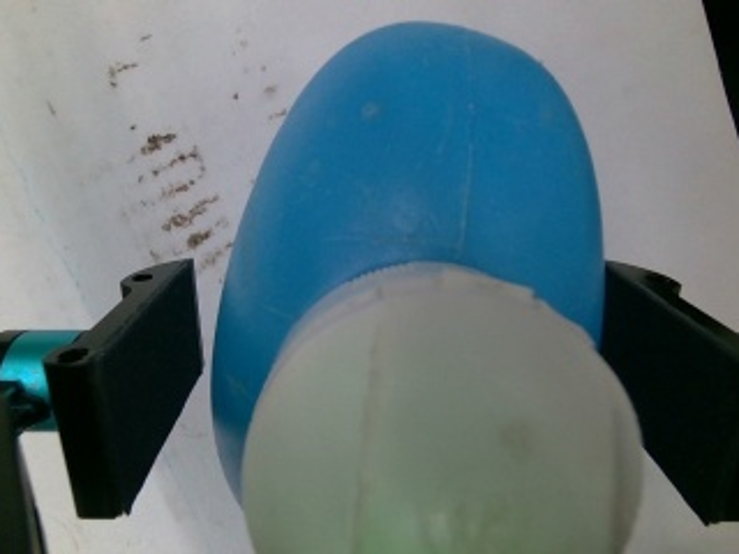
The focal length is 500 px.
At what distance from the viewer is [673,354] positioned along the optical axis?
83 millimetres

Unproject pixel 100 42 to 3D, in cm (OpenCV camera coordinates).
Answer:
(-11.6, -10.1, 20.9)

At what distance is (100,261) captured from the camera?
22.1 centimetres

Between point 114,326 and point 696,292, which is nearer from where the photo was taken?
point 114,326

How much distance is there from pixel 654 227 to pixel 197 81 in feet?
0.70

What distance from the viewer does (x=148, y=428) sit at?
0.272ft

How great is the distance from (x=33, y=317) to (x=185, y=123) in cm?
11.4

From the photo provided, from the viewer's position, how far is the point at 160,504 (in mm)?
240

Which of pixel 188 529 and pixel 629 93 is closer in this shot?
pixel 629 93

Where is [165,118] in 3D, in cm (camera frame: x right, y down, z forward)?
(-8.9, -6.9, 21.4)

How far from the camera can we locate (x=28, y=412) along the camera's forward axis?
7.2cm

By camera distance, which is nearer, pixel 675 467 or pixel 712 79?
pixel 675 467

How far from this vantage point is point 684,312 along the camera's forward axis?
0.08 meters

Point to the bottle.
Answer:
(423,195)

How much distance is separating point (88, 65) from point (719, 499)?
25.1cm

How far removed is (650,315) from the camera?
3.48 inches

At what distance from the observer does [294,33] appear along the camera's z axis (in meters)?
0.21

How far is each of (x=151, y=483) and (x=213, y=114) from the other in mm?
177
